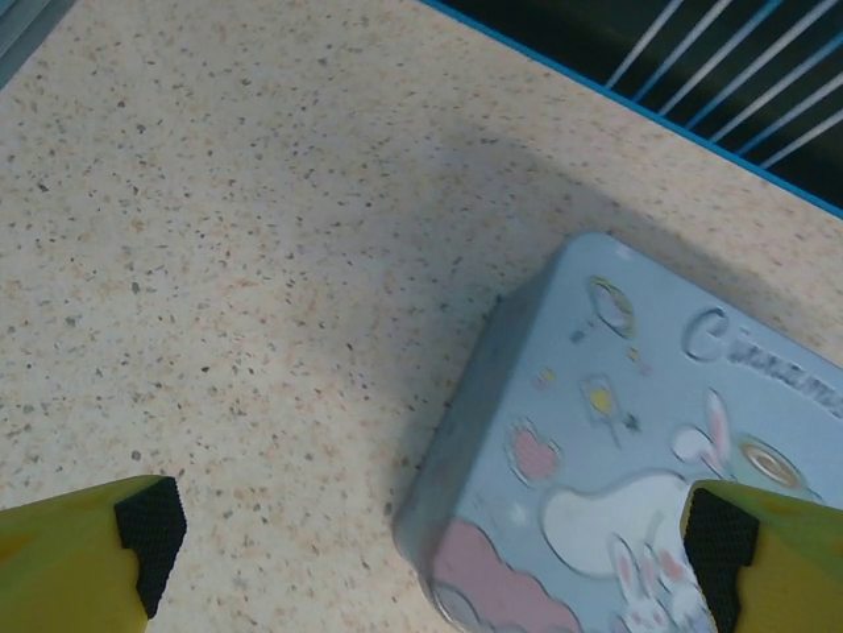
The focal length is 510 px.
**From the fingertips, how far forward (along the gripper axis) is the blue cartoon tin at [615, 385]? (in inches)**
Looks like 2.6 inches.

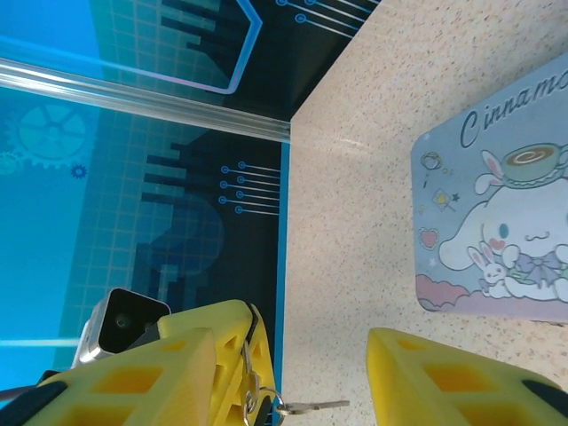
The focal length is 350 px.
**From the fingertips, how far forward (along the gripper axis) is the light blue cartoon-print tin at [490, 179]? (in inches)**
Looks like 4.8 inches.

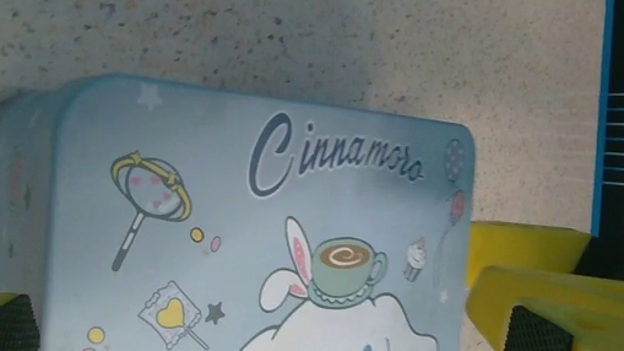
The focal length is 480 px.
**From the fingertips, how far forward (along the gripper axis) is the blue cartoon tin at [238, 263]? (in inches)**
Looks like 1.1 inches.

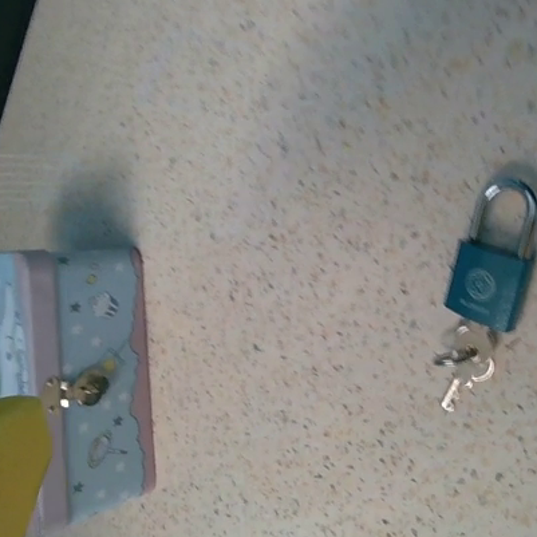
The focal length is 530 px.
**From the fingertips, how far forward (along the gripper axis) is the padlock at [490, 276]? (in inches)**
Looks like 3.0 inches.

